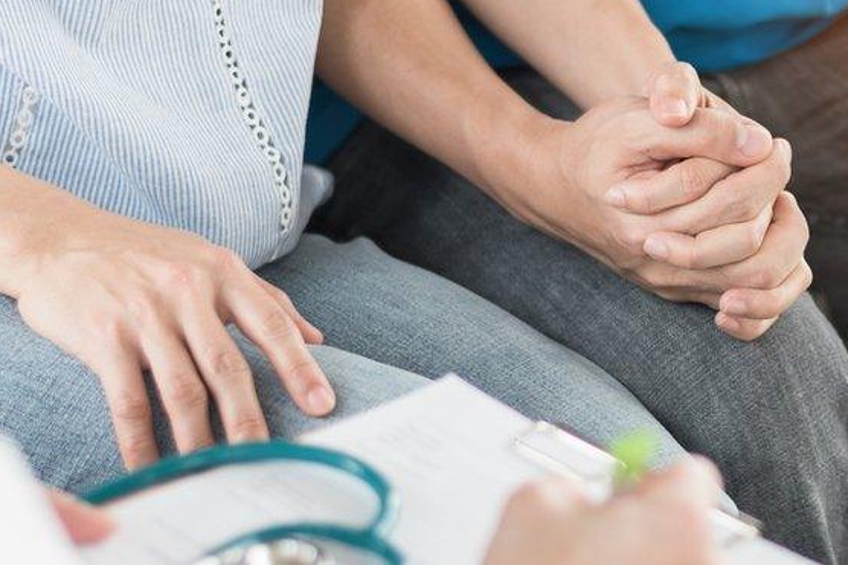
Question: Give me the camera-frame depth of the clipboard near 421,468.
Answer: ~1.099 meters.

